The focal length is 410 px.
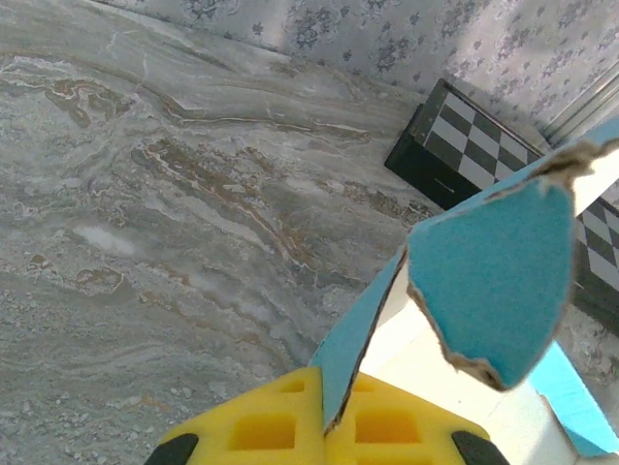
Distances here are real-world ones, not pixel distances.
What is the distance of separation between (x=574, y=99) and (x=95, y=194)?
78.1cm

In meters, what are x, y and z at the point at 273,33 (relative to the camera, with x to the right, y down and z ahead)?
(-0.038, -0.214, 0.437)

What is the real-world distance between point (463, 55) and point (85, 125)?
0.478 meters

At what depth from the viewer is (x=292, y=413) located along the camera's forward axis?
0.070m

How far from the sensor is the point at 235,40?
0.420 meters

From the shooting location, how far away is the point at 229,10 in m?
0.403

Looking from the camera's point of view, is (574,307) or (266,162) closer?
(266,162)

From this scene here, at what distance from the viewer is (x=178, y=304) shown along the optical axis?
0.736 ft

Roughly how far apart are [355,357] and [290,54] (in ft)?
1.472

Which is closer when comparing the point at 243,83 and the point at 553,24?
the point at 243,83

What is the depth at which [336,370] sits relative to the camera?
7.9 cm

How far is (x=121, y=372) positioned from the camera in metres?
0.191

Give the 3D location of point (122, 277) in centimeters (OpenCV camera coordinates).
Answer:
(-10.1, 2.4, 21.9)

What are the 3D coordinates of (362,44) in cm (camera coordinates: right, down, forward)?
(6.3, -22.2, 48.1)

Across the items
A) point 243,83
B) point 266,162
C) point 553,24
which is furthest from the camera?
point 553,24

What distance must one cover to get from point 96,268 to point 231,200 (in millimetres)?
101

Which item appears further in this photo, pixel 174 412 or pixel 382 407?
pixel 174 412

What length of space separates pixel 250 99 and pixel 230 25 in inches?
4.17

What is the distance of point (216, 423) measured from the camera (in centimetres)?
6.7

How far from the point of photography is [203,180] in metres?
0.287

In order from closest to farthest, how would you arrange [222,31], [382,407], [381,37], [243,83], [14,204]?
[382,407]
[14,204]
[243,83]
[222,31]
[381,37]

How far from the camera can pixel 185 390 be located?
0.199 metres

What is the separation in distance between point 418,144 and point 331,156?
0.082 metres
